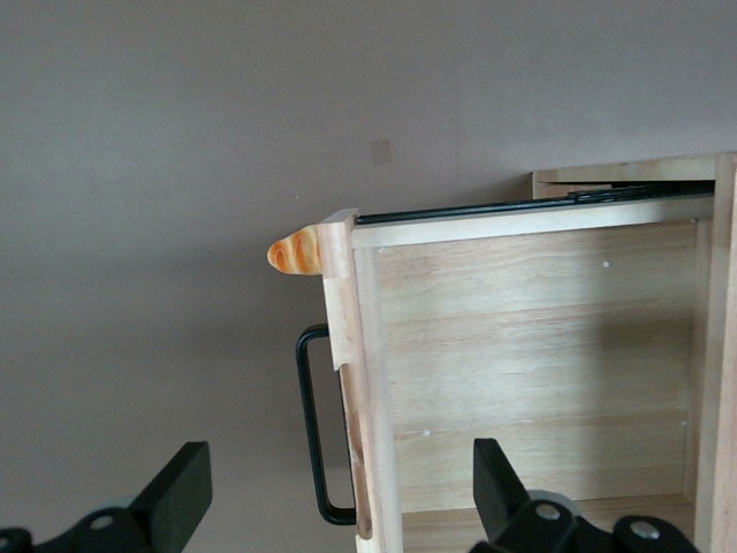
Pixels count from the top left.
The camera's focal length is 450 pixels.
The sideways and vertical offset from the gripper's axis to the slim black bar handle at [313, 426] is 3 cm to the left and 9 cm down.
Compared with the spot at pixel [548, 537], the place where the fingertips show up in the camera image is higher.
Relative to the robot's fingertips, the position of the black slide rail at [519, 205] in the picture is higher.
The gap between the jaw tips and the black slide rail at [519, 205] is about 21 cm.
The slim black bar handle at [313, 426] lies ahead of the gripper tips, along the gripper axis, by 17 cm.
